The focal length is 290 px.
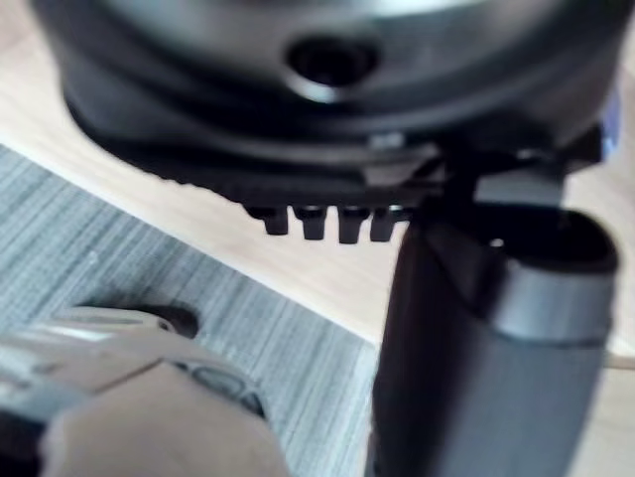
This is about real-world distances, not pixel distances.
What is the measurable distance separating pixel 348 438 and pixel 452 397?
609 millimetres

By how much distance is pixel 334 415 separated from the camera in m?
0.556

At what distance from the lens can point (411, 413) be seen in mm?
42

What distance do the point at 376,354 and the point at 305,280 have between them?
0.220 m

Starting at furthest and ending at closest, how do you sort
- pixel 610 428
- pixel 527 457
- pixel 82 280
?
pixel 82 280 → pixel 610 428 → pixel 527 457

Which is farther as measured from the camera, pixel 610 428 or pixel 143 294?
pixel 143 294

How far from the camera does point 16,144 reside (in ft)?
1.458

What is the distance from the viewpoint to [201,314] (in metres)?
0.512

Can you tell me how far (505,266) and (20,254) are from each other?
63.9 cm

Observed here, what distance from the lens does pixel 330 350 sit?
22.85 inches

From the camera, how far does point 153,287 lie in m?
0.495

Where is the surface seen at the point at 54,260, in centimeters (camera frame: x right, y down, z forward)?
(-43.0, 0.3, 45.6)

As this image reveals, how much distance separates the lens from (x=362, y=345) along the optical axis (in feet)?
1.994

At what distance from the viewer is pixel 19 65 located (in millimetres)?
441

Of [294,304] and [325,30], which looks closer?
[325,30]

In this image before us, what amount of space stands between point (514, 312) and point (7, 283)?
0.638 metres

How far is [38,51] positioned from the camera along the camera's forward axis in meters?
0.449

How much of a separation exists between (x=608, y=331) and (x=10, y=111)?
691 mm

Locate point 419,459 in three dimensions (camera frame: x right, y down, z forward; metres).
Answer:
(0.012, 0.027, 0.040)

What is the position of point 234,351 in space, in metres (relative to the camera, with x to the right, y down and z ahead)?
(-0.169, 0.163, 0.518)

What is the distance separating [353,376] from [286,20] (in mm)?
604

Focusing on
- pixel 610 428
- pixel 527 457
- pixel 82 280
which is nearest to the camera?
pixel 527 457
